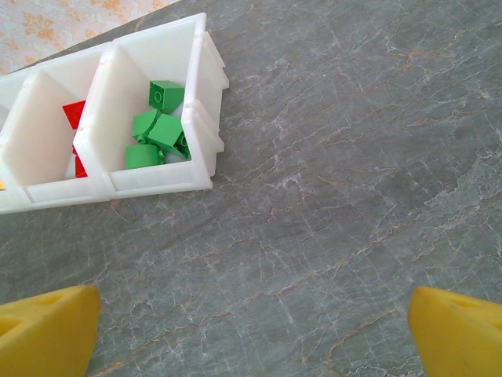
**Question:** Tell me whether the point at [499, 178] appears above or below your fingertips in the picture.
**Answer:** above

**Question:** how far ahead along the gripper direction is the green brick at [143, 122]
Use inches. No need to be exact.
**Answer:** 11 inches

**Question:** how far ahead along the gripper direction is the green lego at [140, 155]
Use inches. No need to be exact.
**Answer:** 10 inches

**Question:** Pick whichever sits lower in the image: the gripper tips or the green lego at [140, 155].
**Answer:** the gripper tips

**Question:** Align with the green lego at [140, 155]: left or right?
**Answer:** left

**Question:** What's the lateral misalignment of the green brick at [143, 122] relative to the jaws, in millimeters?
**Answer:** 124 millimeters left

